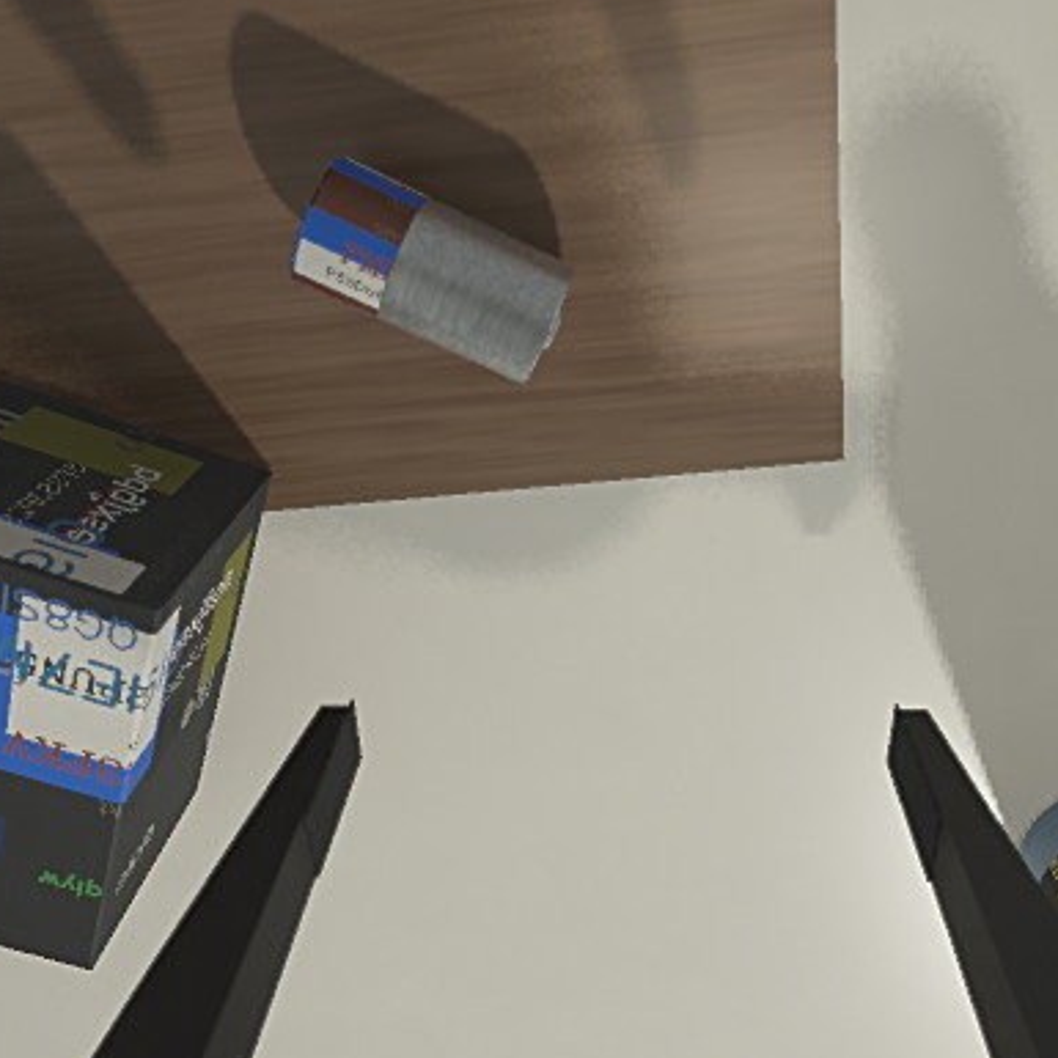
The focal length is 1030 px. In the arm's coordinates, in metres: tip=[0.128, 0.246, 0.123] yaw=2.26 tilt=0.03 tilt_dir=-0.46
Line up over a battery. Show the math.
Battery: at (430, 270)
Going straight down, the gripper lands at: (634, 536)
Gap right in the picture ≈ -0.039 m
Gap up in the picture ≈ 0.069 m
Picture right, in the arm's axes = (cos(yaw), sin(yaw)) = (cos(2.26), sin(2.26)) = (-0.636, 0.772)
Picture up, in the arm's axes = (-sin(yaw), cos(yaw)) = (-0.772, -0.636)
Move = gap right * picture right + gap up * picture up = -0.039 * (-0.636, 0.772) + 0.069 * (-0.772, -0.636) = (-0.028, -0.074) m
Goal = tip + move = (0.128, 0.246) + (-0.028, -0.074) = (0.100, 0.172) m
Distance to move = sqrt((-0.028)^2 + (-0.074)^2) = 0.079 m
Already lined up (within 0.02 m)? 0.079 >= 0.02, so no
